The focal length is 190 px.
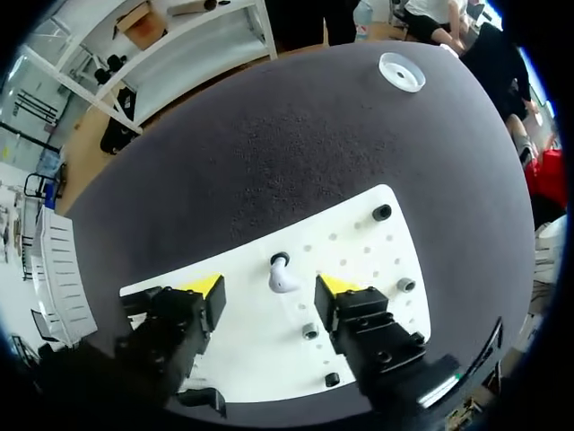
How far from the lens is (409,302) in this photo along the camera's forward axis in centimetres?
11.4

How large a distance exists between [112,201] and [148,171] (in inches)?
3.11

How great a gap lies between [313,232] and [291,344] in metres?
0.09

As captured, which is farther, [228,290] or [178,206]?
[178,206]

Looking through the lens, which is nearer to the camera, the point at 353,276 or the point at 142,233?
the point at 353,276

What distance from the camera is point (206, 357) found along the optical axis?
129mm

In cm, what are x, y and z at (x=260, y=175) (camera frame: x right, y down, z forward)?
(-1.3, -2.8, 15.3)

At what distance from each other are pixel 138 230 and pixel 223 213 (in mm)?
108

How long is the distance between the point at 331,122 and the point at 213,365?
253 mm

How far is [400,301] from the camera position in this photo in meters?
0.12

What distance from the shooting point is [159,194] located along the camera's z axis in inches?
6.59

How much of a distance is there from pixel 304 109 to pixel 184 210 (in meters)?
0.14

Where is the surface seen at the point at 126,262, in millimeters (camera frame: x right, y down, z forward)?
(-173, 61, 163)

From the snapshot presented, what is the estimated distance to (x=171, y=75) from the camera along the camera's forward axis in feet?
3.31

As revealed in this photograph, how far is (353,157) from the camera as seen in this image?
0.475 feet

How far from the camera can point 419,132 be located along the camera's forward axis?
138 mm

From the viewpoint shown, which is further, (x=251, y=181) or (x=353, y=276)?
(x=251, y=181)

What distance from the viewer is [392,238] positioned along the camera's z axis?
0.411 feet

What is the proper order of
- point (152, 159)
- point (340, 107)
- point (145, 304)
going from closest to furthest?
1. point (145, 304)
2. point (340, 107)
3. point (152, 159)

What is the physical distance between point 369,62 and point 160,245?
0.32 metres

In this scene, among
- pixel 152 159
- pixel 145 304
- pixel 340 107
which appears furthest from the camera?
pixel 152 159

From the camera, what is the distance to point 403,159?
5.42 inches

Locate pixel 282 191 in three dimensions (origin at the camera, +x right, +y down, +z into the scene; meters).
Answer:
(0.005, -0.014, 0.149)
